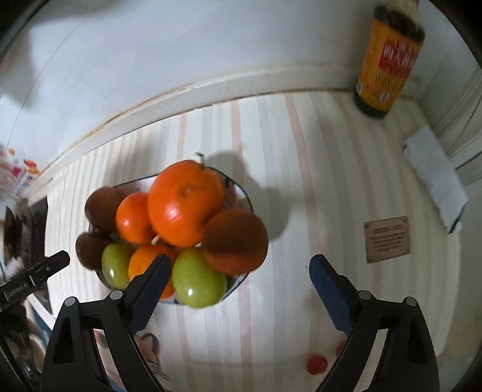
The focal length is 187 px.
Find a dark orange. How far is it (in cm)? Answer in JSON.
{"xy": [235, 239], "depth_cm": 13.3}
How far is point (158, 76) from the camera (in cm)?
19.9
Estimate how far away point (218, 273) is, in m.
0.152
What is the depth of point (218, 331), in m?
0.189
